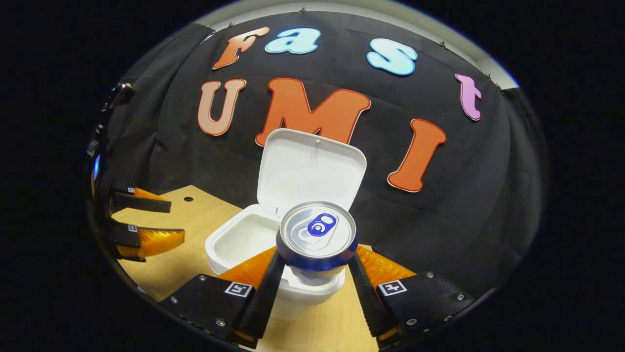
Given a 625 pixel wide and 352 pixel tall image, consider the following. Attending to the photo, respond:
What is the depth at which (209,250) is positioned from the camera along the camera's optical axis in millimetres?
160

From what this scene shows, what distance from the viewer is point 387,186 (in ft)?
1.717

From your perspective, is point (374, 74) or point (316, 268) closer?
point (316, 268)

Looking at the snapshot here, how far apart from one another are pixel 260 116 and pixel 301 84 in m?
0.199

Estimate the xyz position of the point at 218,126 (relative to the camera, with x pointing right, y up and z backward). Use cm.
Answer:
(-42.5, 27.2, -55.7)

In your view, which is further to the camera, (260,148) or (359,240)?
(359,240)

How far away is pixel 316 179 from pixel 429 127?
452 millimetres

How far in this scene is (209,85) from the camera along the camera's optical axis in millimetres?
470

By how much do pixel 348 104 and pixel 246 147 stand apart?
1.398 ft

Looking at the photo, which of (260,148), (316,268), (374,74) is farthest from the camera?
(260,148)

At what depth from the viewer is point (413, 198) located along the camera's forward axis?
515mm

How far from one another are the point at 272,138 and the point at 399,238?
0.706 metres

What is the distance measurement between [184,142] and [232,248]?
775 millimetres

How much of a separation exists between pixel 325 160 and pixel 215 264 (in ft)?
0.860

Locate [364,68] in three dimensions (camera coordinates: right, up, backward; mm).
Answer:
(169, 417, -363)

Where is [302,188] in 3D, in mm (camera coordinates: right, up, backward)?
(-21, -18, -305)

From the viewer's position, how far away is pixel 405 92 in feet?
1.205

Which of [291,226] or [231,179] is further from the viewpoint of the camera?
[231,179]

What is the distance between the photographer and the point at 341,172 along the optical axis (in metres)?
0.278

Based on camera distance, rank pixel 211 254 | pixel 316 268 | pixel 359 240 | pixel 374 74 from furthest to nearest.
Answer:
pixel 359 240
pixel 374 74
pixel 211 254
pixel 316 268

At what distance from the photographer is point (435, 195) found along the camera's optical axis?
19.02 inches

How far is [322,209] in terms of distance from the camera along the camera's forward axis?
120 mm

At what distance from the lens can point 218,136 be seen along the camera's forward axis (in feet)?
1.907
